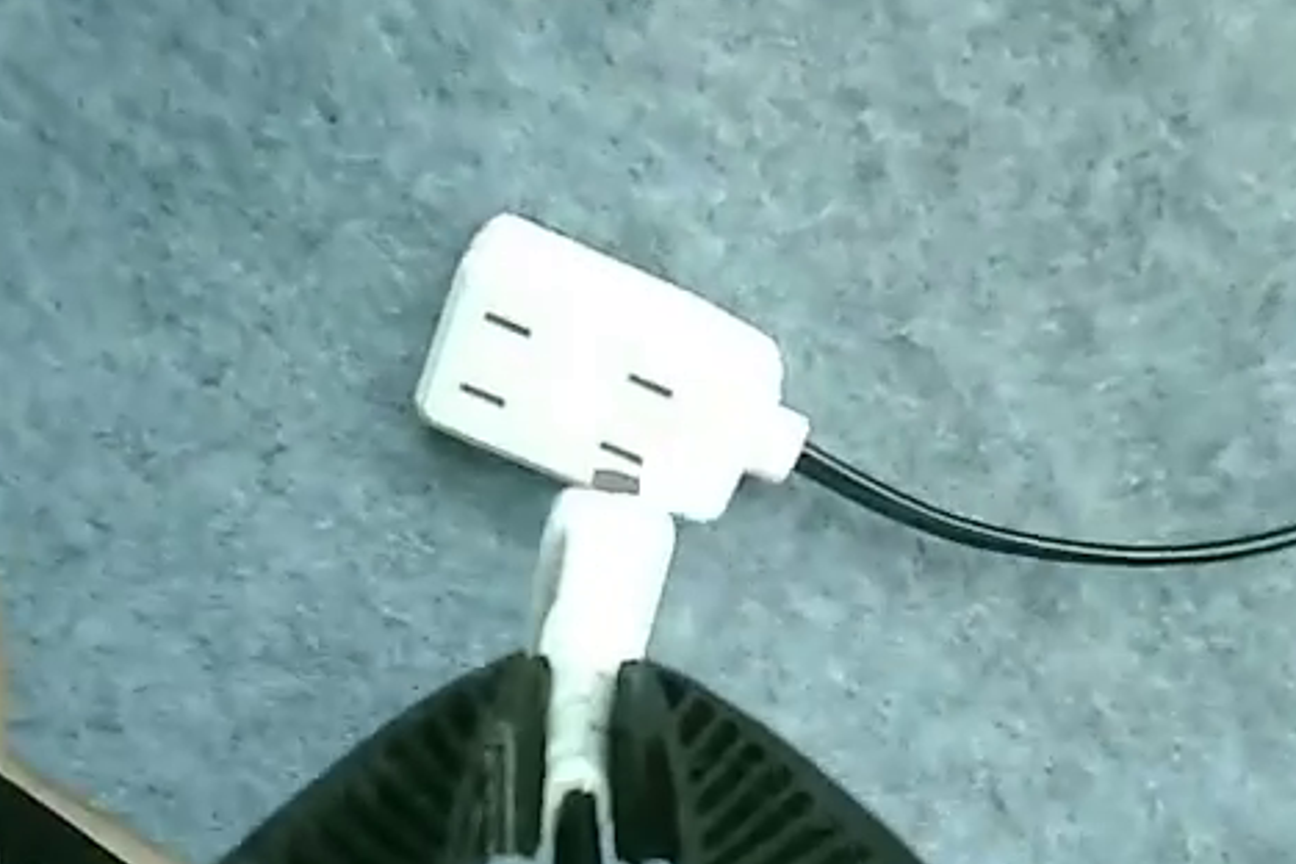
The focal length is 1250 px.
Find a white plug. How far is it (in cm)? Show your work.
Position in the image: (574, 364)
Opposite edges: (446, 308), (796, 461)
Size in the image = √((796 − 446)² + (461 − 308)²) = 382 px
Actual size ≈ 5.8 cm
Depth = focal length × actual size ÷ size in the image = 1250 × 5.8 ÷ 382 = 19.0 cm
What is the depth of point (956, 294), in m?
0.19
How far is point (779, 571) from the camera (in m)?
0.21
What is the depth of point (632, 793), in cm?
11.6
